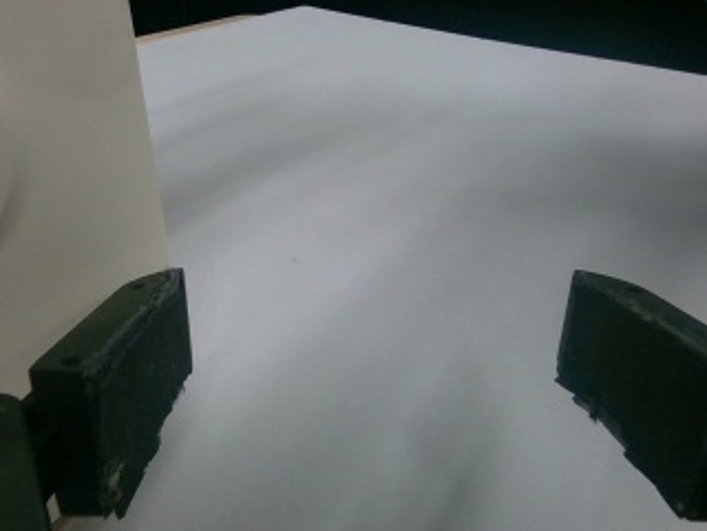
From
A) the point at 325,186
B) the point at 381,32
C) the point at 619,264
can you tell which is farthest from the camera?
the point at 381,32

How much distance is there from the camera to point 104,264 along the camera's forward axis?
0.309ft

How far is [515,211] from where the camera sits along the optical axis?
25.8 cm

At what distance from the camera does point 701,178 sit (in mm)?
303

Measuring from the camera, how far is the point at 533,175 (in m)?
0.291

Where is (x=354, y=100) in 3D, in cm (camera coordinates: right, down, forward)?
(0.0, -12.7, 37.0)

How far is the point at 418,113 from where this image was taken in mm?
357

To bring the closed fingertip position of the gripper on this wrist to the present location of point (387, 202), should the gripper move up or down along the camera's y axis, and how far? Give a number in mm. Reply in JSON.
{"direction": "up", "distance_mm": 41}

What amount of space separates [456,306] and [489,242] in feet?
0.174

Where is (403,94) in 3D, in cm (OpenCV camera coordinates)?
(4.0, -13.8, 38.8)

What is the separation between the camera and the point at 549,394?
165 millimetres

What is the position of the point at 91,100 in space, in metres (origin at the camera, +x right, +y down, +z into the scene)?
(-0.045, -0.028, 0.080)

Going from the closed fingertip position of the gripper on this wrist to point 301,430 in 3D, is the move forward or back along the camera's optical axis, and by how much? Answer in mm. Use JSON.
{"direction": "forward", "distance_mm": 33}

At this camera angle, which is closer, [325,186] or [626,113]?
[325,186]

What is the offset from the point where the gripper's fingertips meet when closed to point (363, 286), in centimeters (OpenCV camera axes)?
(-0.1, 0.1, 8.8)

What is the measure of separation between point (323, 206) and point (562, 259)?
0.387 ft

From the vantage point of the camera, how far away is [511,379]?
169 millimetres

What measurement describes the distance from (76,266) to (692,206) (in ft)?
1.006

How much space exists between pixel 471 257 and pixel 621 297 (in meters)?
0.138

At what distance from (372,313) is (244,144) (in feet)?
0.532

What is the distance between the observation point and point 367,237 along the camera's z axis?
22.9cm

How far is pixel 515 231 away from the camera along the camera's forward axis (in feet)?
0.796

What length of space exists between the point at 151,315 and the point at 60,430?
0.064ft

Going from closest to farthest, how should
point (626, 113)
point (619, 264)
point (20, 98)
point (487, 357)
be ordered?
point (20, 98) → point (487, 357) → point (619, 264) → point (626, 113)

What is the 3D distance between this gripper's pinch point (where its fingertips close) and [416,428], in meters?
0.059

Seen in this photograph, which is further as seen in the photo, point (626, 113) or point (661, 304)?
point (626, 113)
